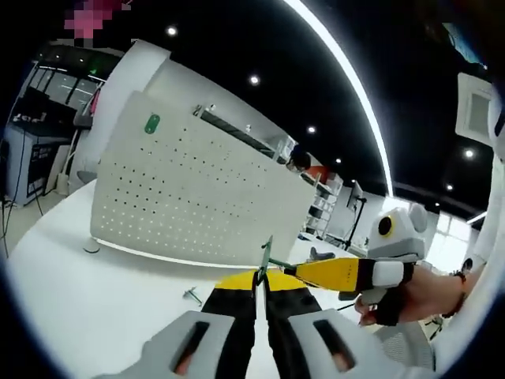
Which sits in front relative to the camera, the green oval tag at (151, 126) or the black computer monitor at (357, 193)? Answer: the green oval tag
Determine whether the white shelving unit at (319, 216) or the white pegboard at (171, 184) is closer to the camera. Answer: the white pegboard
